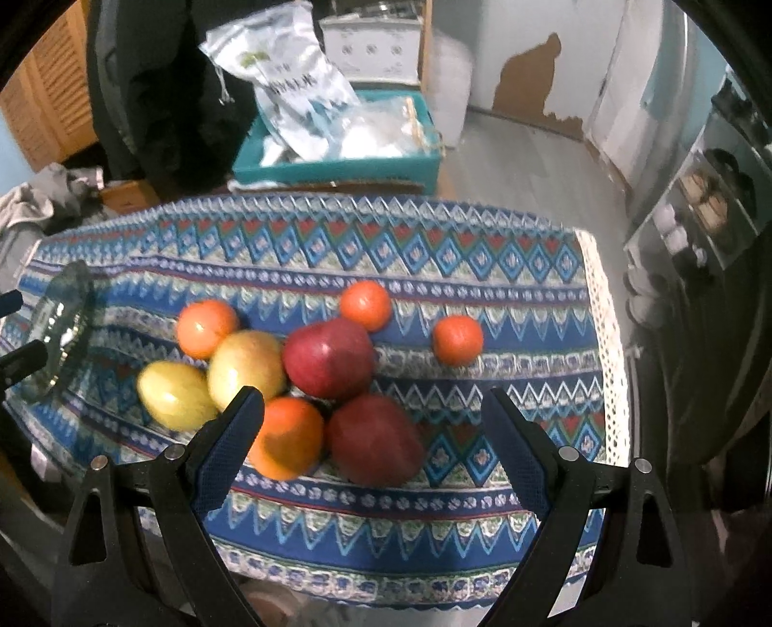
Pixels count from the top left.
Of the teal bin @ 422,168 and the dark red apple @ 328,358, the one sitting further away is the teal bin.
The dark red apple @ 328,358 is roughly 69mm across.
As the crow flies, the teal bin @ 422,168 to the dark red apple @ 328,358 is 364mm.
